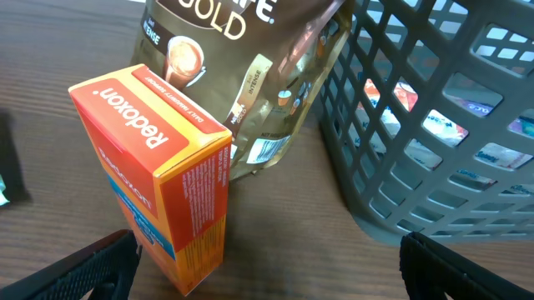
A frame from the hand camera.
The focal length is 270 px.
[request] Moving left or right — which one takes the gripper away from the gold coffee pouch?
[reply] Right.
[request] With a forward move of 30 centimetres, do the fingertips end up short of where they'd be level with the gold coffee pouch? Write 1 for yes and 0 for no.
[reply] 0
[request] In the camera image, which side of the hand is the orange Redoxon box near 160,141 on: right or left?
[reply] Left.
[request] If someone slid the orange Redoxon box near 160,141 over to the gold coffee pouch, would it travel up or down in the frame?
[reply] Up.
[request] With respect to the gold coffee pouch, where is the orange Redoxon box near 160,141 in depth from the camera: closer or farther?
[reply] Closer.
